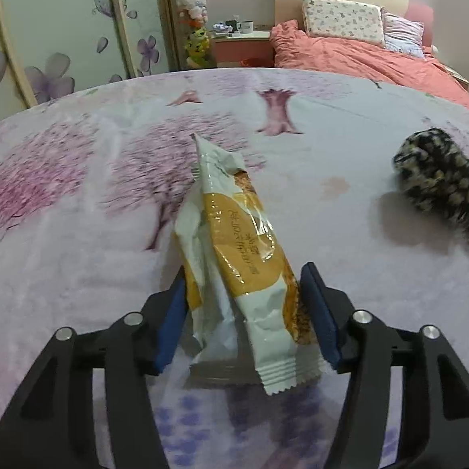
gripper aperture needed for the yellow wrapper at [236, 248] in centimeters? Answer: about 4.5 centimetres
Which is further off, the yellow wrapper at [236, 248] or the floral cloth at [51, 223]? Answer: the floral cloth
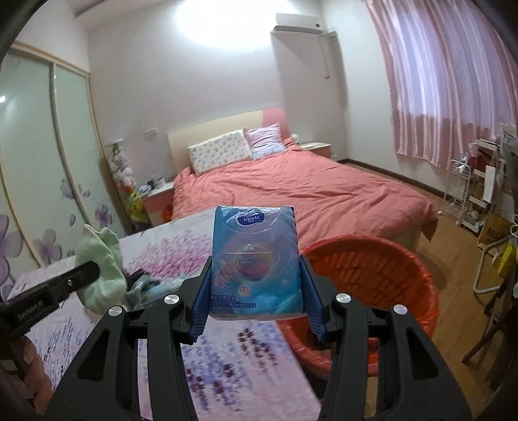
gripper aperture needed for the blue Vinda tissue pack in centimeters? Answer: about 4.5 centimetres
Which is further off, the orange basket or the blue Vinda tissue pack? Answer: the orange basket
